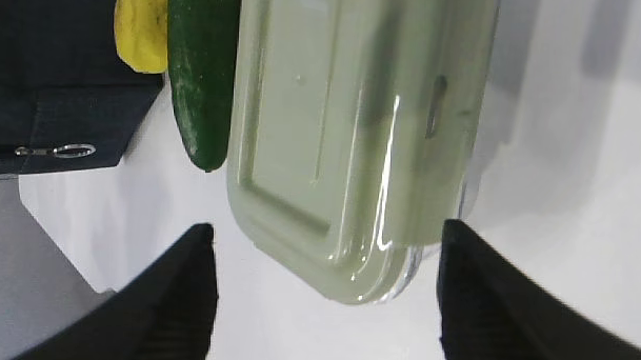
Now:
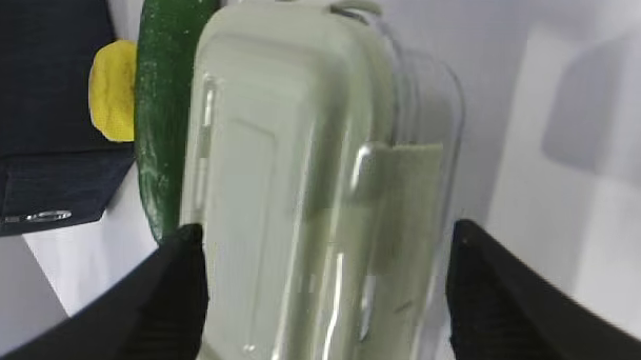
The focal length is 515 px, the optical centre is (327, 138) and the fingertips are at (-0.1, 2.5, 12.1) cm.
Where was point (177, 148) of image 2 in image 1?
[211, 59]
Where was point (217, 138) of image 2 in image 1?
out of view
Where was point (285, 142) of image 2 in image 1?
out of view
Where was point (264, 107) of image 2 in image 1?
out of view
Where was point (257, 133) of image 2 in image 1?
out of view
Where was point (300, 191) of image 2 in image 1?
[371, 6]
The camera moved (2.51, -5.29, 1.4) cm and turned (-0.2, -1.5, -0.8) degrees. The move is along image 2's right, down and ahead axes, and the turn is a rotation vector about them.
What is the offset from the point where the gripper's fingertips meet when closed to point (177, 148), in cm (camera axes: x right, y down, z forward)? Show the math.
Same point in image 1: (211, 59)
Lens distortion: small
Without the rotation = (211, 59) rotated by (0.2, 1.5, 0.8) degrees = (226, 56)
Parallax in y = 56 - 148 = -92 px
Pixels from centre = 56 - 138 = -82 px
Depth = (focal length × move down - pixels from centre × move ahead) / parallax = (515 × (-5.29) - (-82) × 1.4) / (-92) = (-2724.35 - (-114.8)) / (-92) = -2609.55 / (-92) = 28.4 cm
Right of the camera = (x - centre x) × depth / focal length = (177 - 327) × 28.4 / 515 = -8.3 cm
Down from the camera = (y - centre y) × depth / focal length = (148 - 138) × 28.4 / 515 = 0.6 cm
Offset = (right, down, depth) - fingertips = (-8.3, 0.6, 28.4) - (-0.1, 2.5, 12.1) = (-8.2, -1.9, 16.3) cm
Between the fingers? no
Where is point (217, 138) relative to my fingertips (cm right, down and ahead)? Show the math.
Same point in image 1: out of view, so can't triangulate
Depth ≈ 17.5 cm
Right of the camera = (x - centre x) × depth / focal length = (217 - 327) × 17.5 / 515 = -3.7 cm
Down from the camera = (y - centre y) × depth / focal length = (138 - 138) × 17.5 / 515 = 0.0 cm
Offset = (right, down, depth) - fingertips = (-3.7, 0.0, 17.5) - (-0.1, 2.5, 12.1) = (-3.6, -2.5, 5.4) cm
Between the fingers? no
